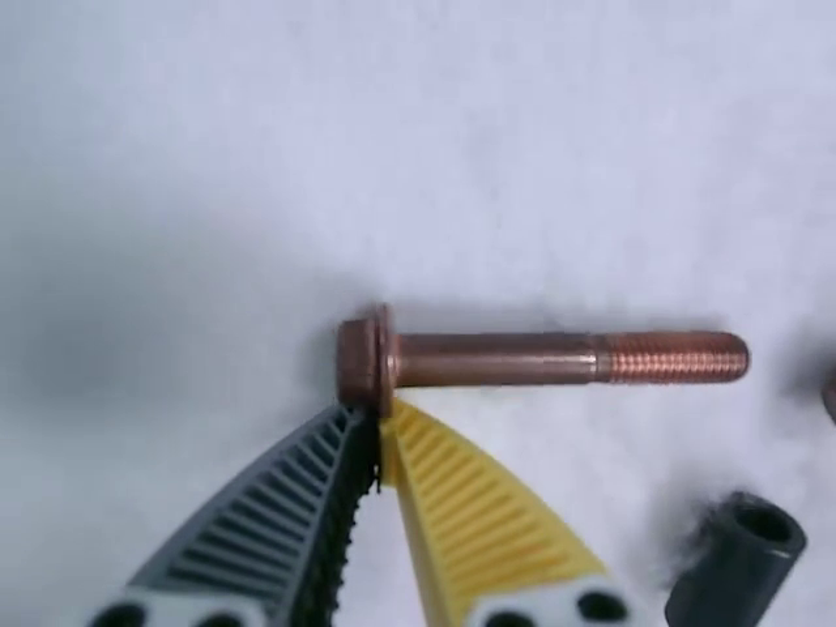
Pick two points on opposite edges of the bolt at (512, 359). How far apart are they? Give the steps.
Physical size ≈ 7.8 cm
Edges: (336, 359), (750, 359)
Size in pixels = 750 - 336 = 414 px
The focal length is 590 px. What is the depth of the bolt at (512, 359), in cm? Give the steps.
Distance from the camera = focal length * physical size / size in pixels = 590 * 7.8 / 414 = 11.1 cm
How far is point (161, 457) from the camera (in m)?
0.127
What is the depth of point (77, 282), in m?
0.110
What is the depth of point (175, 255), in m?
0.108
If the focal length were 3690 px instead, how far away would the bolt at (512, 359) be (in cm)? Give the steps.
Distance from the camera = focal length * physical size / size in pixels = 3690 * 7.8 / 414 = 69.5 cm
